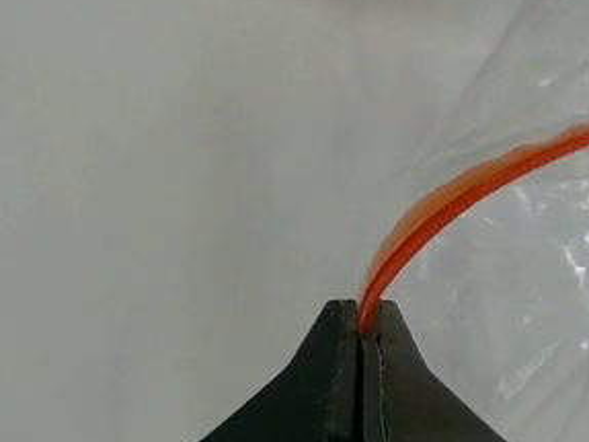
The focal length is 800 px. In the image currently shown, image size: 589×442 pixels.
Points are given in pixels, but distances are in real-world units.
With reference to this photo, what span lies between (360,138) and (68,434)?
184mm

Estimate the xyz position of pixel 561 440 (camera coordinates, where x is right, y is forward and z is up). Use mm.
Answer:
(143, 419, -118)

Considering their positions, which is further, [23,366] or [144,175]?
[144,175]

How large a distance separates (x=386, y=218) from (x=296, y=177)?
4.9cm

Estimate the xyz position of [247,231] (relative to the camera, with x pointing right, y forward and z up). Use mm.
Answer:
(-19, 342, -4)

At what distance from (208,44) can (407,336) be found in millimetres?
252

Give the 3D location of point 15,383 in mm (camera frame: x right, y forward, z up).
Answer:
(-96, 285, -56)

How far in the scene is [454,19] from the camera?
431 millimetres

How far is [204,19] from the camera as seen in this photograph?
35.5 cm

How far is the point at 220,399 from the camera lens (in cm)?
32.0

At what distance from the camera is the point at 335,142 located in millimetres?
374

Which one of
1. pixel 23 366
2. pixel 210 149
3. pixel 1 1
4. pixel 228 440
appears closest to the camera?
pixel 228 440

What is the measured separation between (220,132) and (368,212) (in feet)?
0.259

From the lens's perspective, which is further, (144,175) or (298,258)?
(298,258)

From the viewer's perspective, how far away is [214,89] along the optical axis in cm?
34.9

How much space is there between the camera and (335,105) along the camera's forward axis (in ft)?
1.241

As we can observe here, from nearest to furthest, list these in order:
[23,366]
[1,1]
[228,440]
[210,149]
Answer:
1. [228,440]
2. [23,366]
3. [1,1]
4. [210,149]

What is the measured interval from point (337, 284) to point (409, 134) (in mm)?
90

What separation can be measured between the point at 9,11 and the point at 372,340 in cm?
24.7

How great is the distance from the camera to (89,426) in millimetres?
294

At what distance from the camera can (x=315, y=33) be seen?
1.254 feet

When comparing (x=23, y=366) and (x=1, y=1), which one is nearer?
(x=23, y=366)

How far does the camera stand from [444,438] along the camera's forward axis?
0.085 meters
